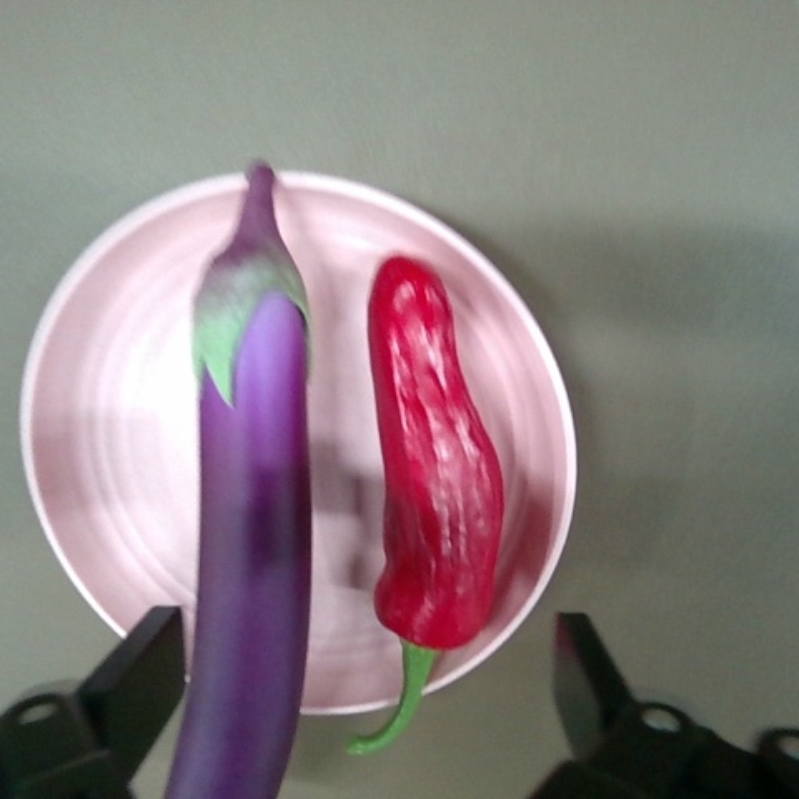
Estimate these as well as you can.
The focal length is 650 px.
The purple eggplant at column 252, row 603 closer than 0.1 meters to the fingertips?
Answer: Yes
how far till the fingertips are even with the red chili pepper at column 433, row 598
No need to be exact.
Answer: 2 inches forward.
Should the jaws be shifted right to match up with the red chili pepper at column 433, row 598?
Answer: Yes
